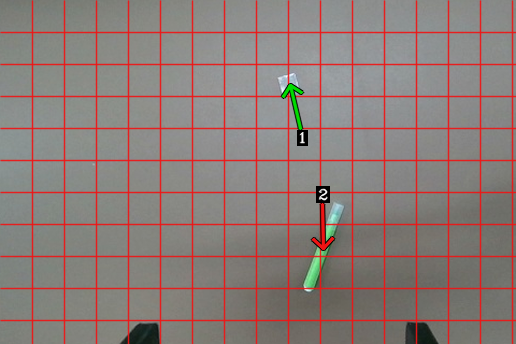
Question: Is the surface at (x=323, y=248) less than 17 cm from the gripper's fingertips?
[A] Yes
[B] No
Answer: B

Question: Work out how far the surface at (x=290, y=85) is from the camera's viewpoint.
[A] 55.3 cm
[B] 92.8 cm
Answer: A

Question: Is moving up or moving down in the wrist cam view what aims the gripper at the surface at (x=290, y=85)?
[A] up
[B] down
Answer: A

